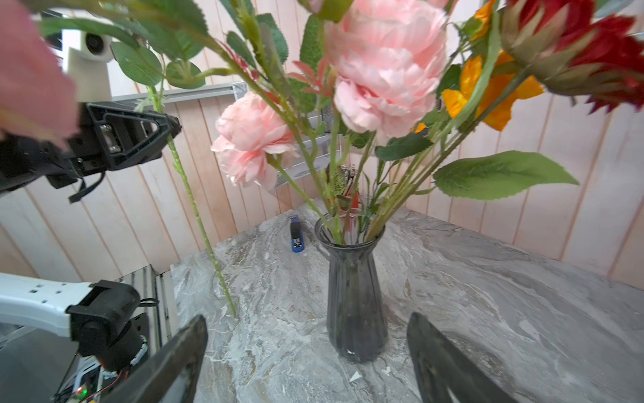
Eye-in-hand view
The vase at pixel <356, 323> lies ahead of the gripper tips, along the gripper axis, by 6.2 inches.
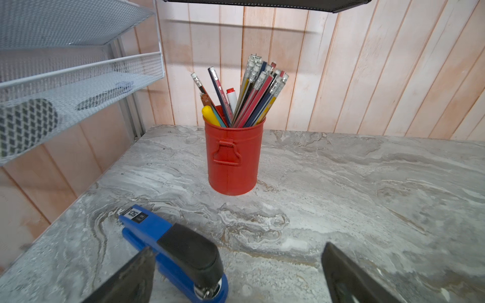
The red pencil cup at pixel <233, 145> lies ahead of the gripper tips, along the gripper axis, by 5.7 inches.
